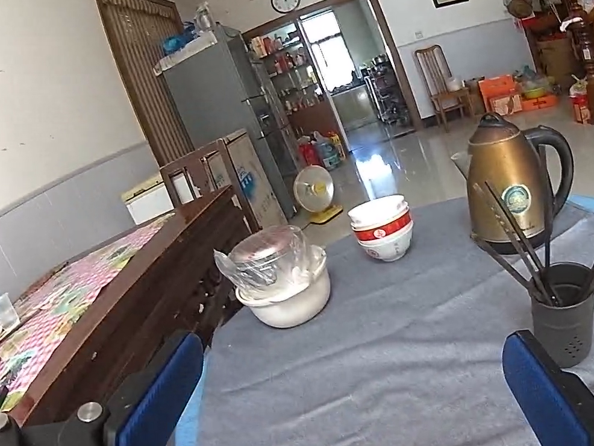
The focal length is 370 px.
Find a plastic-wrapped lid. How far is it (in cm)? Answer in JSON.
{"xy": [264, 254], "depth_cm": 60.6}
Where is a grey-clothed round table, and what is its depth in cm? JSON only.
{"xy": [381, 418], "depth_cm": 40.8}
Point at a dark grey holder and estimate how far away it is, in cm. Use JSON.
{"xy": [563, 322], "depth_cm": 33.4}
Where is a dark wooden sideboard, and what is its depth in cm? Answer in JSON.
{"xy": [122, 285], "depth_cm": 57.1}
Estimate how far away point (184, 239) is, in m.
0.762
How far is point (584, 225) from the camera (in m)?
0.581
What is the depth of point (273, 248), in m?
0.613
